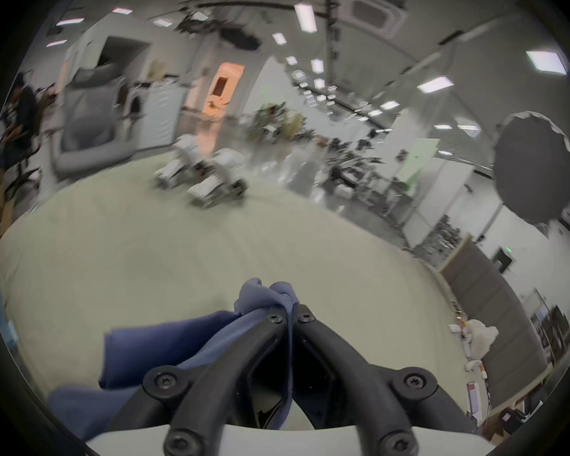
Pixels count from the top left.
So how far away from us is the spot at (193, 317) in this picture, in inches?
Maybe 11.1 inches.
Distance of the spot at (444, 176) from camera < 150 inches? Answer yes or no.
Yes.
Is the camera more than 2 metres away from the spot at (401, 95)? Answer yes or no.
Yes.
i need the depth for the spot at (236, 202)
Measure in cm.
Maybe 66.7 centimetres.
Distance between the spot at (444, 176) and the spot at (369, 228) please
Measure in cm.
Roughly 183.0 centimetres.
